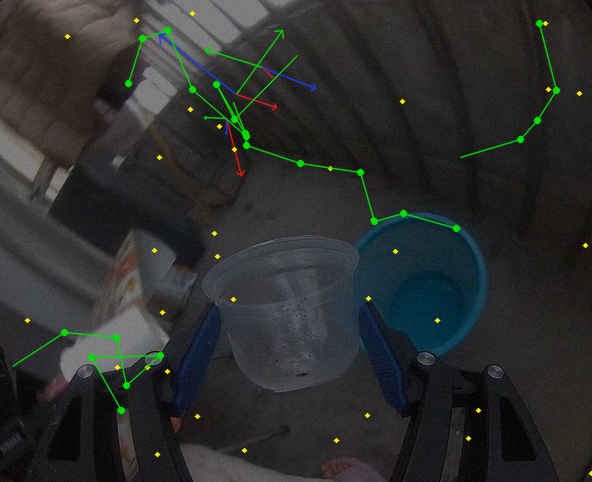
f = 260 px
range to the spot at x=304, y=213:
89.9 centimetres
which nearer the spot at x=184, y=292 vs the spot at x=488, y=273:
the spot at x=488, y=273
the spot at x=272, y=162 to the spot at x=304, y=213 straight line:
43.8 centimetres
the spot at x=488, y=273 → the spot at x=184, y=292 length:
114.3 centimetres
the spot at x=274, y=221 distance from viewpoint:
97.8 centimetres
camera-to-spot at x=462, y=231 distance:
36.4 centimetres
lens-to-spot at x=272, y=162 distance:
120.0 centimetres
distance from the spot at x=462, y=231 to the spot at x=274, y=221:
71.6 centimetres
